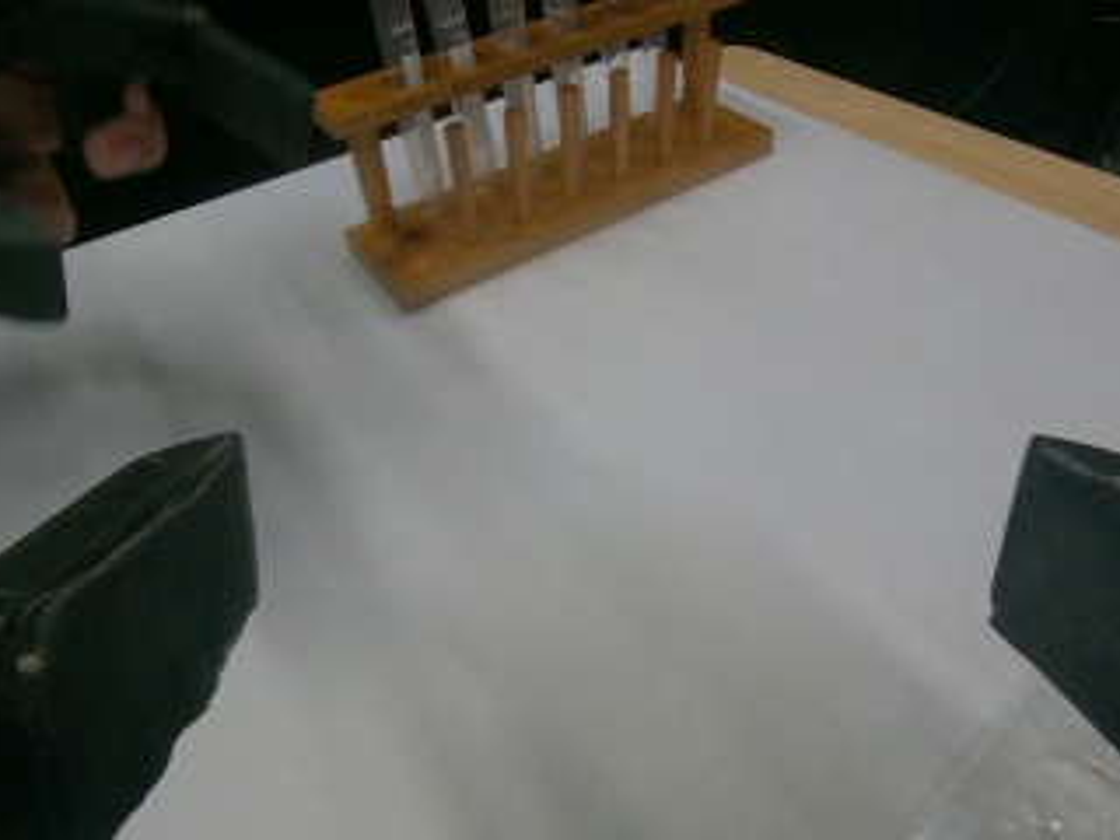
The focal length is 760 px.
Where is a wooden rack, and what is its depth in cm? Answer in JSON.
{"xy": [428, 246], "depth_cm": 37.3}
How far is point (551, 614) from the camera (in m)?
0.243
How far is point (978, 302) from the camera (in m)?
0.333
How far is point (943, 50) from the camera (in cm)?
133.3
